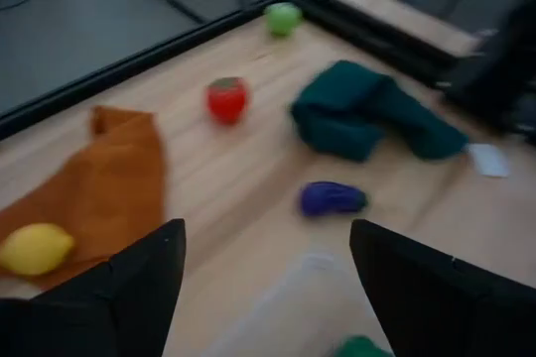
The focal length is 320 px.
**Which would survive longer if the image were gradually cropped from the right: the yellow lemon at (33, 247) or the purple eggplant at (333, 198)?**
the yellow lemon

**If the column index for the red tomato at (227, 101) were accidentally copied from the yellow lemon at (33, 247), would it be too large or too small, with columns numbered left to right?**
too small

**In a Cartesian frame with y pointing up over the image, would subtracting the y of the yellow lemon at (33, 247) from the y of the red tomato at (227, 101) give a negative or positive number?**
positive

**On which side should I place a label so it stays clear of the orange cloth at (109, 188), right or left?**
right

